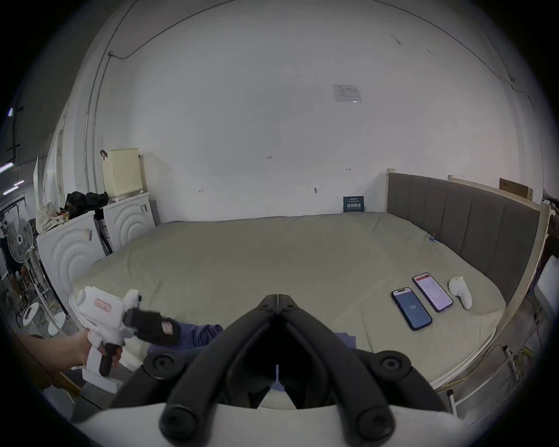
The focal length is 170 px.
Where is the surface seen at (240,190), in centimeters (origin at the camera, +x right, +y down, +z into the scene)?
(-31.5, -27.1, 130.0)

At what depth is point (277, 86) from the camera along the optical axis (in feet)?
3.289

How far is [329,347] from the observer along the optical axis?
5.3cm

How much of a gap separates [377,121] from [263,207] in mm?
1183

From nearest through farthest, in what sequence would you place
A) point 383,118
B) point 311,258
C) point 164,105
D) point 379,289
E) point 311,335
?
point 311,335 < point 379,289 < point 311,258 < point 383,118 < point 164,105

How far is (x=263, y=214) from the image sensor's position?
1.339m

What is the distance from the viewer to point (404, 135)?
0.997 m

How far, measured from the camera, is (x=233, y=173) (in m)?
1.262

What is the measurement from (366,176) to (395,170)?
0.283 metres

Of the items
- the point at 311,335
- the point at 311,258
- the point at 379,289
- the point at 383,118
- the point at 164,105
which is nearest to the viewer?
the point at 311,335

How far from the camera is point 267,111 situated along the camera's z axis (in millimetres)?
1083

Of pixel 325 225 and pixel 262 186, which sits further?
pixel 262 186

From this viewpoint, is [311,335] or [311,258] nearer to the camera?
[311,335]

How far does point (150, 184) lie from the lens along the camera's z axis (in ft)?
4.495

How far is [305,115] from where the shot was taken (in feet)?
3.502

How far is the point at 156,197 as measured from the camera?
1411mm

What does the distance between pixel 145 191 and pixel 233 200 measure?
105.4cm

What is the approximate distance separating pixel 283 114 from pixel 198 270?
117.9 centimetres

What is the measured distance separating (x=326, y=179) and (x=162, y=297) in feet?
4.039

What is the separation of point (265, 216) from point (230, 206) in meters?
0.305

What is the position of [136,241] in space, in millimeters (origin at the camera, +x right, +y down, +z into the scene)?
(-1089, 133, 943)

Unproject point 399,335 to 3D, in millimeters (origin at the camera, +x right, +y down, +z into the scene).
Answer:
(278, 260, 258)

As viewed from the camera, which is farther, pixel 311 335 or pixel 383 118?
pixel 383 118
